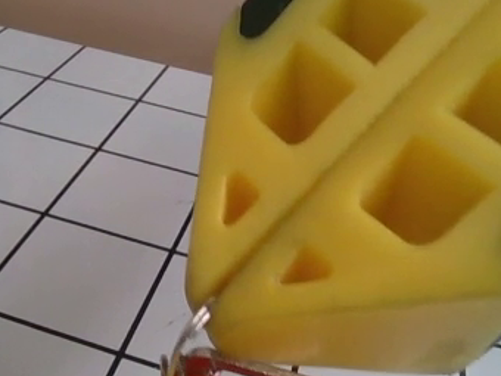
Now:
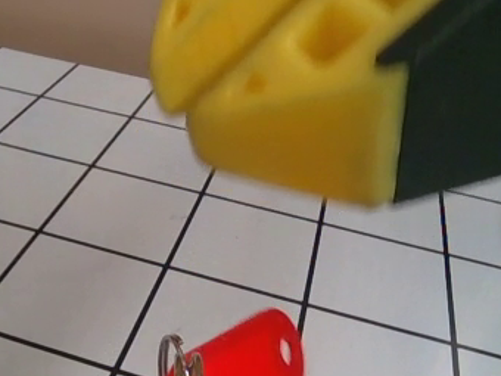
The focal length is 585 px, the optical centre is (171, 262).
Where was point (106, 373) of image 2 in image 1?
[111, 357]
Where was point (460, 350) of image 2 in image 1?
hidden
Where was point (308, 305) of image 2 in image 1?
hidden
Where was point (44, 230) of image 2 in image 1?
[50, 213]
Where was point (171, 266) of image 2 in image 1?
[177, 251]
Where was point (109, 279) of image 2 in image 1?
[115, 263]
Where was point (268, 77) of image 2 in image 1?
moved
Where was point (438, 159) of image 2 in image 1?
moved
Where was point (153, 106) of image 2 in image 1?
[160, 90]
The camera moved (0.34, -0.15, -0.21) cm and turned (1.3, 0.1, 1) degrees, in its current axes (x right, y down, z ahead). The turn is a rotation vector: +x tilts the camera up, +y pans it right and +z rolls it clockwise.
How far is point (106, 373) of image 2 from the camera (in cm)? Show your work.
Match in image 1: (111, 357)
Lens distortion: small
With the camera's turn undone = (111, 357) rotated by (-1.3, -0.1, -1) degrees = (112, 372)
Parallax in x = 112 − 106 = 6 px, too small to triangulate
Depth ≈ 34.1 cm
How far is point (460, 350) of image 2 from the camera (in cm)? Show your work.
Match in image 1: hidden, so can't triangulate
Depth ≈ 37.9 cm
